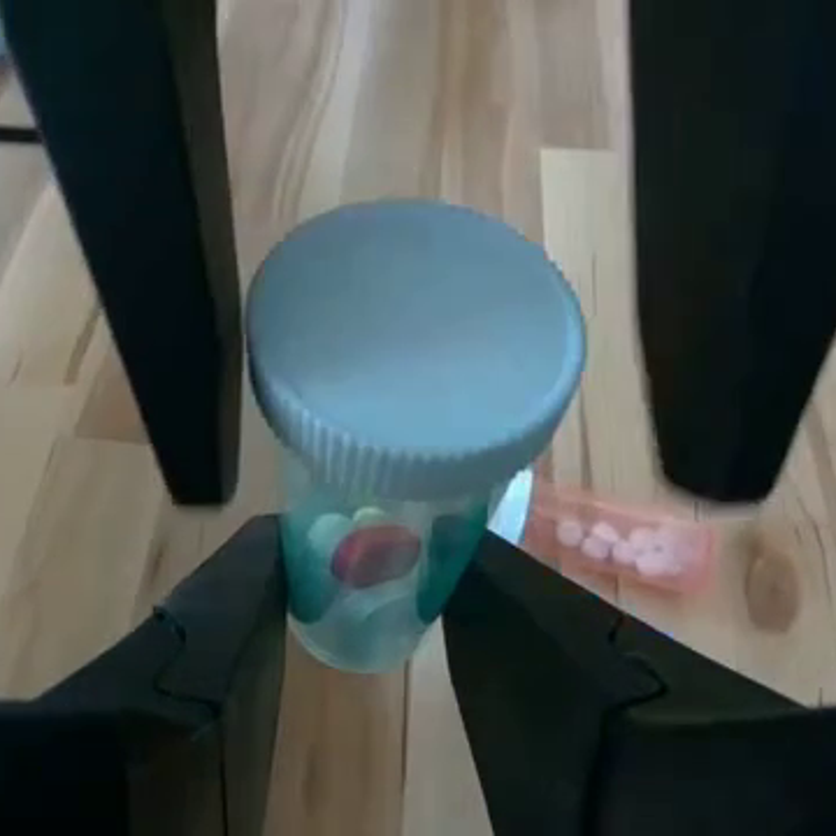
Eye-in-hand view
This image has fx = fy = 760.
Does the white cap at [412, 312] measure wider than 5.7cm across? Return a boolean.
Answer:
false
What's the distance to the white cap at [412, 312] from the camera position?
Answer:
6.7cm
